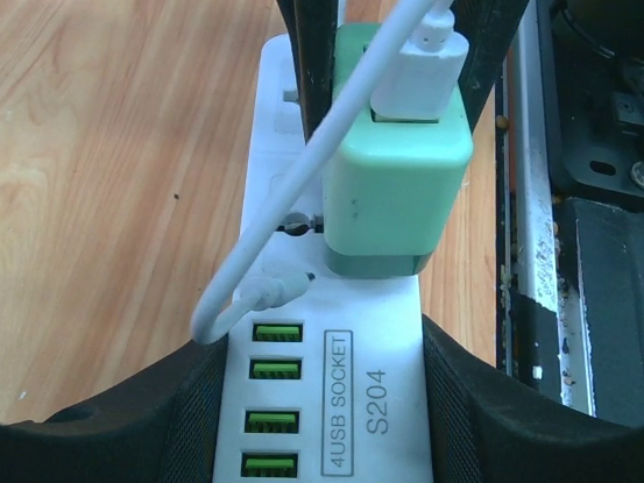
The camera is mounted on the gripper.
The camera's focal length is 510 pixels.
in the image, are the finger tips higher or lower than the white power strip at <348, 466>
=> higher
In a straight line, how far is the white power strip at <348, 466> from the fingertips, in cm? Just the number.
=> 4.8
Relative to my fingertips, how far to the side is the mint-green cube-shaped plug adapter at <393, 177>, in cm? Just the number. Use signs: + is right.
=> +1.2
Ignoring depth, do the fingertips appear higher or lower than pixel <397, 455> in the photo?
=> higher
